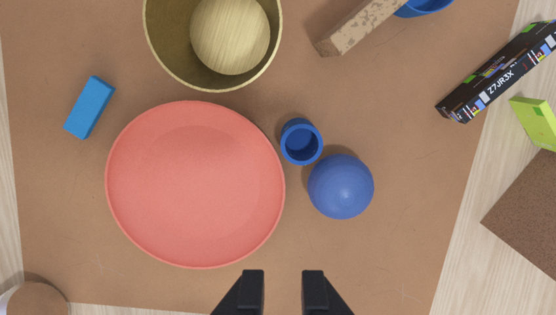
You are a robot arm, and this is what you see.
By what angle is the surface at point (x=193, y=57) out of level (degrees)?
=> 82
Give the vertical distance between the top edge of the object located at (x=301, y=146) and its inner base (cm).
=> 3
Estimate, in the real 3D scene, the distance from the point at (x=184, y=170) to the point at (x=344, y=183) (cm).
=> 15
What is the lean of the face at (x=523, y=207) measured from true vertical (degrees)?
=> 0
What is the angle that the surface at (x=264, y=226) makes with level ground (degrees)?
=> 34
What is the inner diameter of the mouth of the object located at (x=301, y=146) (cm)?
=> 3
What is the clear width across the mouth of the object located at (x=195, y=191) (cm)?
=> 16
